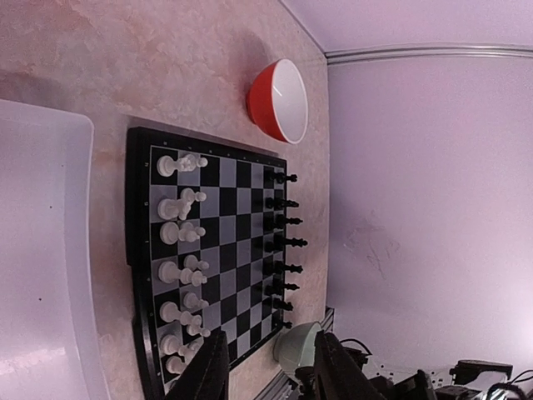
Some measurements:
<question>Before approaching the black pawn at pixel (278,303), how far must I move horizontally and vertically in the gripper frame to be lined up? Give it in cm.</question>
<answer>The alignment correction needed for the black pawn at pixel (278,303) in the gripper frame is 1.7 centimeters to the right and 24.8 centimeters down.</answer>
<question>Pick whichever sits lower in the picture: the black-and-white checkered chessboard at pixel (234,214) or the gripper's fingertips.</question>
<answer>In the picture, the gripper's fingertips appear lower than the black-and-white checkered chessboard at pixel (234,214).</answer>
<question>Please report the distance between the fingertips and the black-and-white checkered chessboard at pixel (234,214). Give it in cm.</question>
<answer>Around 25.0 centimeters to the black-and-white checkered chessboard at pixel (234,214).</answer>
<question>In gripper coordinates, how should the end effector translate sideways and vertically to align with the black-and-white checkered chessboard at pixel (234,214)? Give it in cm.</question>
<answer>The in-plane displacement from the gripper axis to the black-and-white checkered chessboard at pixel (234,214) amounts to 3.8 centimeters to the left and 7.6 centimeters down.</answer>
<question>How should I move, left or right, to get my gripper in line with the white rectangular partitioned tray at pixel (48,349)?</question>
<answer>For the white rectangular partitioned tray at pixel (48,349), it's left.</answer>
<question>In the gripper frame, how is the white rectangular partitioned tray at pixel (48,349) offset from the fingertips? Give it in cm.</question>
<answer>The fingertips will meet the white rectangular partitioned tray at pixel (48,349) after a gripper-frame move of 15.9 centimeters to the left, 7.6 centimeters down and 2.8 centimeters forward.</answer>
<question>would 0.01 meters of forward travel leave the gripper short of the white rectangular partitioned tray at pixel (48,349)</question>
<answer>Yes</answer>
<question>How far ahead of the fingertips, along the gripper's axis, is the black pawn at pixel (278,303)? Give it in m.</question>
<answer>About 0.260 meters.</answer>
